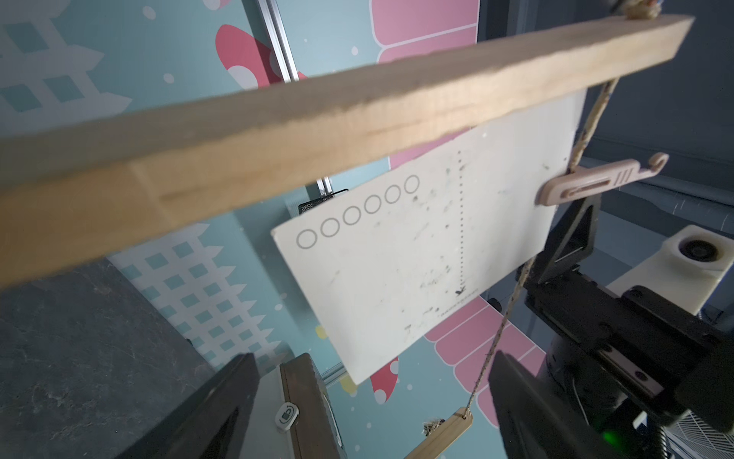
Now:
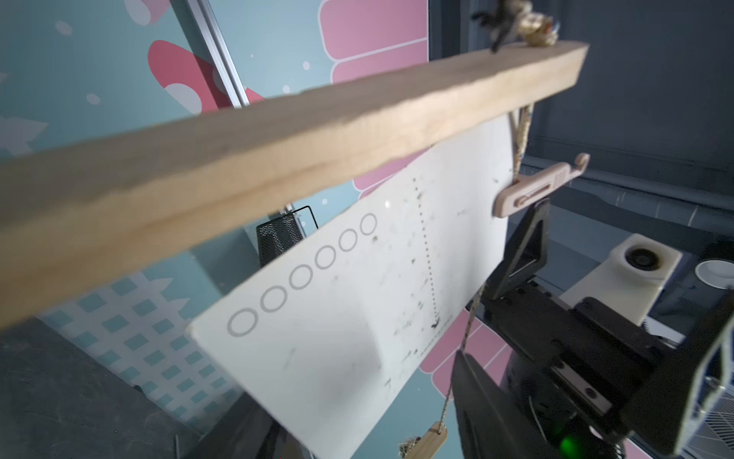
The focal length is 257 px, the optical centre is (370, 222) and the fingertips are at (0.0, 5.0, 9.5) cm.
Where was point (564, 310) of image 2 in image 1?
[612, 298]
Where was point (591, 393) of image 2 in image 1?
[642, 376]
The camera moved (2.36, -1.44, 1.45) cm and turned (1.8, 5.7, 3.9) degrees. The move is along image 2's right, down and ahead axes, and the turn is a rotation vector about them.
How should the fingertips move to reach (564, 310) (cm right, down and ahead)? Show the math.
Same point in image 1: (612, 298)
Lens distortion: small
With the camera's turn undone = (612, 298) rotated by (-1.8, -5.7, -3.9) degrees = (574, 286)
Shift in y = 286 - 310 = -24 px
Pixels from centre = 286 - 222 = 64 px
Depth = (focal length · move down - pixels from centre · move ahead) / shift = (257 · (-1.44) - 64 · 1.45) / (-24) = (-370.08 - 92.8) / (-24) = -462.88 / (-24) = 19.3 cm
Right of the camera ≈ 14.6 cm
Down from the camera ≈ 6.2 cm
Offset = (right, down, depth) - fingertips = (14.6, 6.2, 19.3) - (0.0, 5.0, 9.5) = (14.6, 1.2, 9.8) cm
Between the fingers? no
